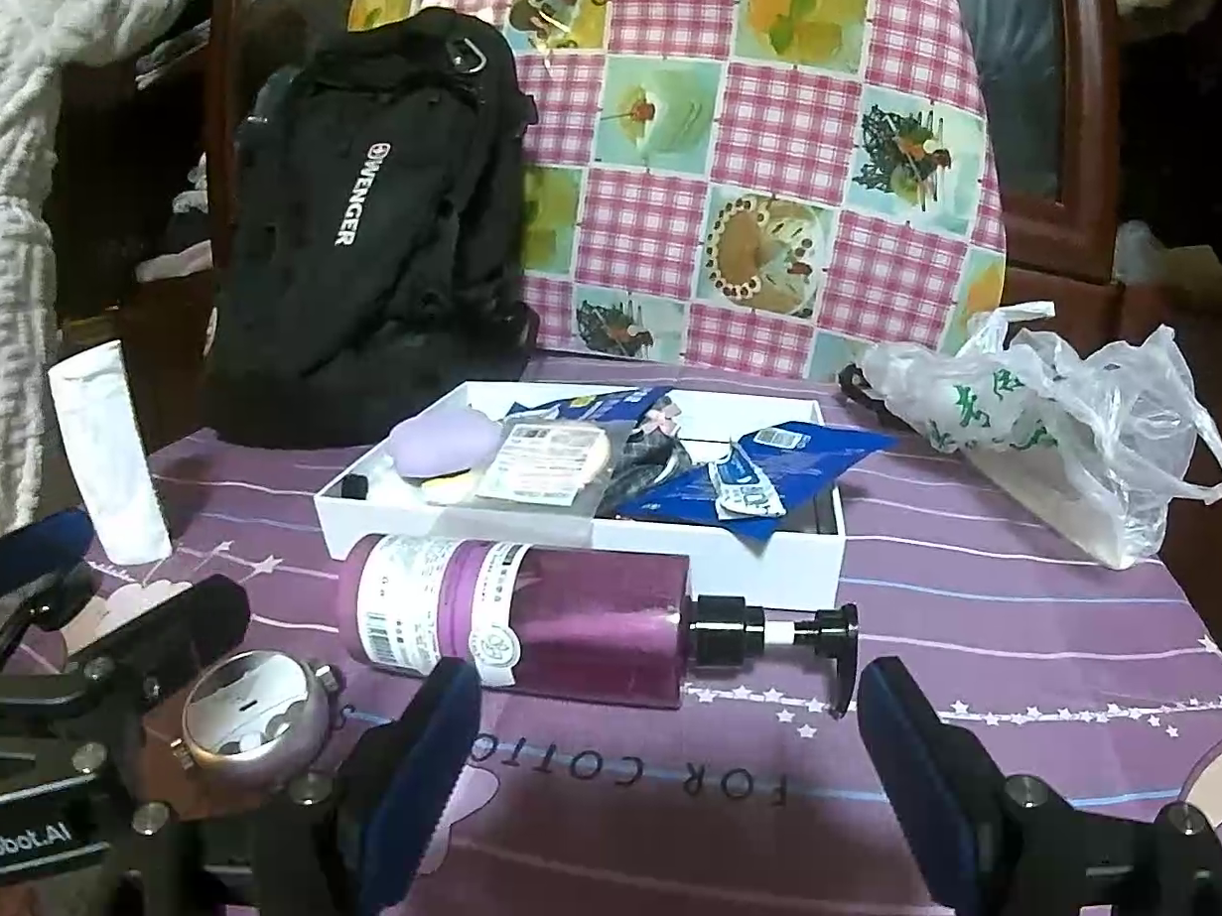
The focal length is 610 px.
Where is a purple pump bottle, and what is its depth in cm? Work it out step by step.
Pixel: (549, 623)
Opposite edges: (592, 701), (603, 550)
Size in pixels = √((603 − 592)² + (701 − 550)²) = 151 px
Real size ≈ 5.3 cm
Distance = focal length × real size ÷ size in pixels = 610 × 5.3 ÷ 151 = 21.4 cm
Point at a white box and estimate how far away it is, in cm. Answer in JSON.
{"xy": [791, 574], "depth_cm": 25.8}
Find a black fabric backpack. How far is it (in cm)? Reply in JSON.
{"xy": [372, 287], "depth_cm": 41.4}
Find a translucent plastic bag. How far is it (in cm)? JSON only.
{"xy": [1033, 444], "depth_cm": 34.4}
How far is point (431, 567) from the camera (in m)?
0.20
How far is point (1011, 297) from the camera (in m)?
0.50
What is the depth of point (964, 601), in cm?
27.2
